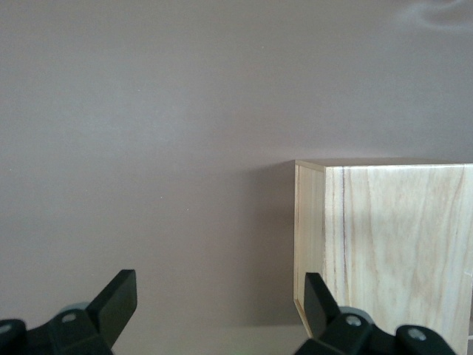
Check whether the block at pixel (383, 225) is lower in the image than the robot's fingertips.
No.
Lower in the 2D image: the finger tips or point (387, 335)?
In the 2D image, point (387, 335) appears lower than the finger tips.
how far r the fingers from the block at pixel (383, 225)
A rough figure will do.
15 in from the fingertips.
